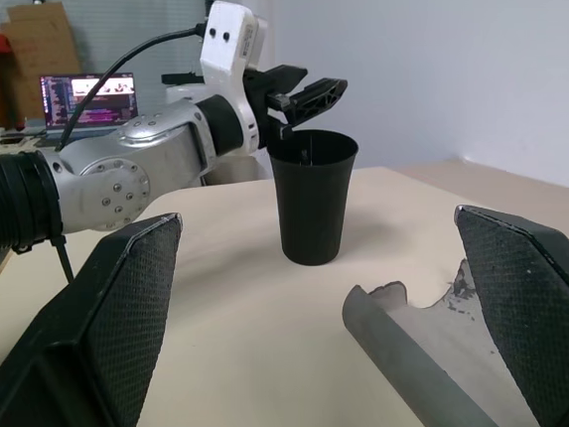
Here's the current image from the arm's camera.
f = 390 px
(1) Is the spot at (532,256) farther from the camera than the spot at (474,411), or is it the other way around? Reply in plain English.
Solution: That would be the spot at (474,411).
(2) Need the closer of the spot at (55,218) and the spot at (128,235) to the camera. Reply in plain English.
Solution: The spot at (128,235) is nearer.
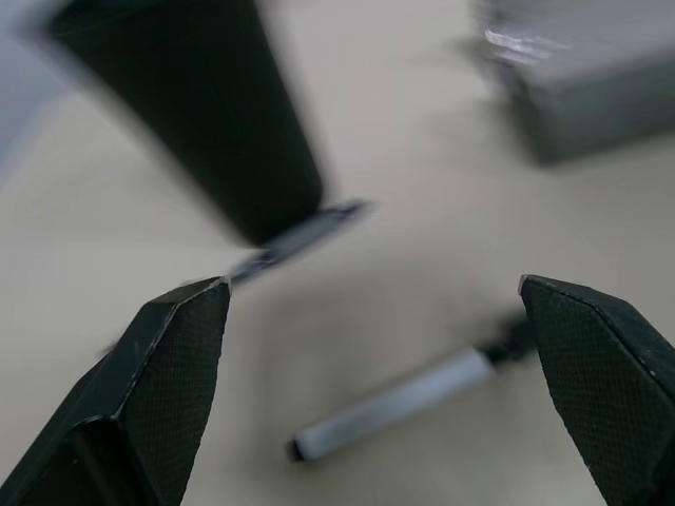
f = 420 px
(3) Is the spot at (555,125) farther from the camera than the spot at (325,181), or is it the other way around? Reply in plain English.
Solution: That would be the spot at (325,181).
(4) Need the closer of the spot at (540,124) and the spot at (601,325) to the camera. Reply in plain English.
Solution: The spot at (601,325) is nearer.
